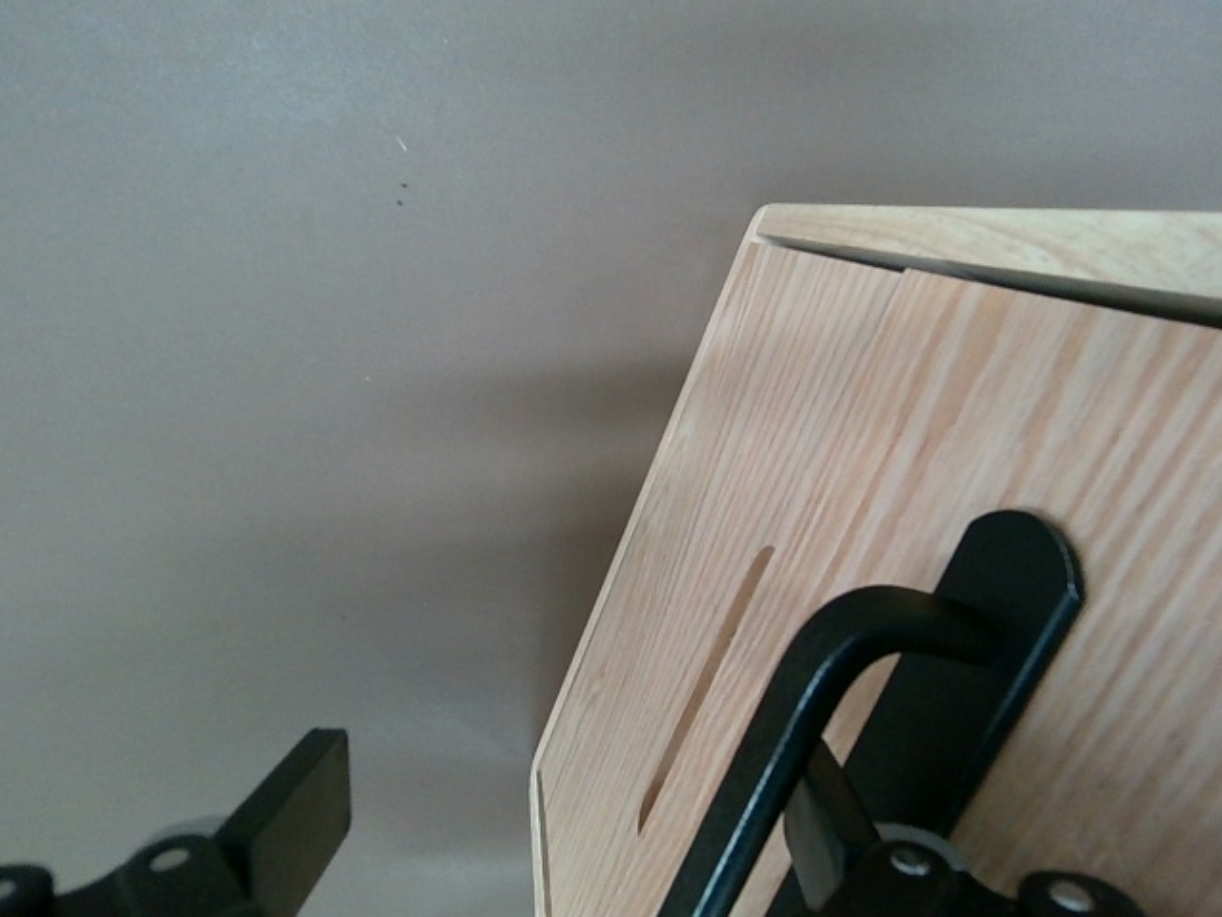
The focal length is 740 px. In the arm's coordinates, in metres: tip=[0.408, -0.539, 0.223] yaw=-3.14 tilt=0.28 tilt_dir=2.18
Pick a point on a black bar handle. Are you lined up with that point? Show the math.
Black bar handle: pixel (800, 700)
Spot straight below the gripper: (518, 412)
Error right in the picture ≈ 0.037 m
Error up in the picture ≈ 0.027 m (measured parallel to the ground, though from here the point appears below the landing spot)
Picture right, in the arm's axes = (cos(yaw), sin(yaw)) = (cos(-3.14), sin(-3.14)) = (-1.000, -0.002)
Picture up, in the arm's axes = (-sin(yaw), cos(yaw)) = (0.002, -1.000)
Move = error right × picture right + error up × picture up = 0.037 × (-1.000, -0.002) + 0.027 × (0.002, -1.000) = (-0.037, -0.027) m
Goal = tip + move = (0.408, -0.539) + (-0.037, -0.027) = (0.371, -0.566) m
Distance to move = √((-0.037)² + (-0.027)²) = 0.046 m
Lined up (within 0.02 m)? 0.046 ≥ 0.02, so no
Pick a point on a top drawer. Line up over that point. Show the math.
Top drawer: pixel (898, 480)
Spot straight below the gripper: (518, 412)
Error right in the picture ≈ 0.080 m
Error up in the picture ≈ 0.044 m (measured parallel to the ground, though from here the point appears below the landing spot)
Picture right, in the arm's axes = (cos(yaw), sin(yaw)) = (cos(-3.14), sin(-3.14)) = (-1.000, -0.002)
Picture up, in the arm's axes = (-sin(yaw), cos(yaw)) = (0.002, -1.000)
Move = error right × picture right + error up × picture up = 0.080 × (-1.000, -0.002) + 0.044 × (0.002, -1.000) = (-0.080, -0.044) m
Goal = tip + move = (0.408, -0.539) + (-0.080, -0.044) = (0.328, -0.583) m
Distance to move = √((-0.080)² + (-0.044)²) = 0.091 m
Already lined up (within 0.02 m)? 0.091 ≥ 0.02, so no
